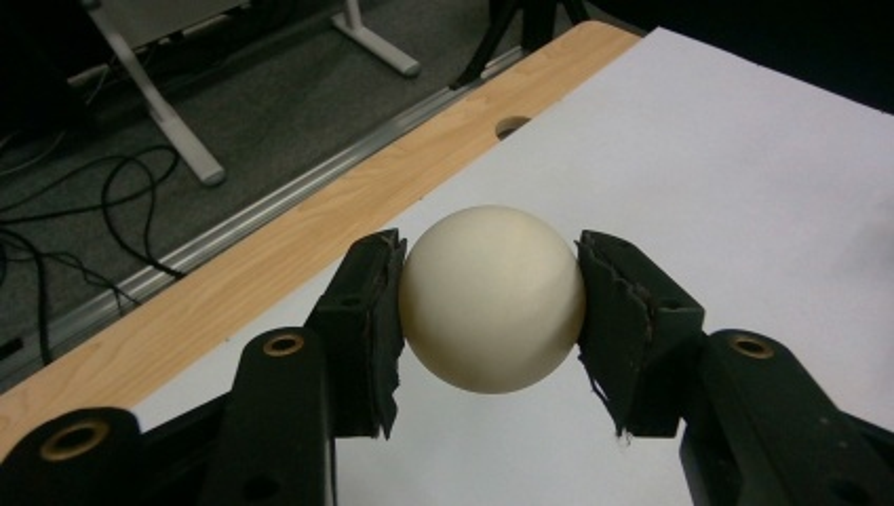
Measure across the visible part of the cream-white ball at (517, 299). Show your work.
Physical size ≈ 3.7 cm
Edge pixels: (401, 299), (585, 299)
Size in pixels = 585 − 401 = 184 px
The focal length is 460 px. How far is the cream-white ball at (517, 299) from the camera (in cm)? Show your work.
Distance from the camera = focal length × physical size ÷ size in pixels = 460 × 3.7 ÷ 184 = 9.2 cm
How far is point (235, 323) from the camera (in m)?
0.380
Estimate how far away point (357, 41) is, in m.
1.678
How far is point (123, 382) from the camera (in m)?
0.355
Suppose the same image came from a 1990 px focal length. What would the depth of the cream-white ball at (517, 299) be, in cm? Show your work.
Distance from the camera = focal length × physical size ÷ size in pixels = 1990 × 3.7 ÷ 184 = 40.0 cm
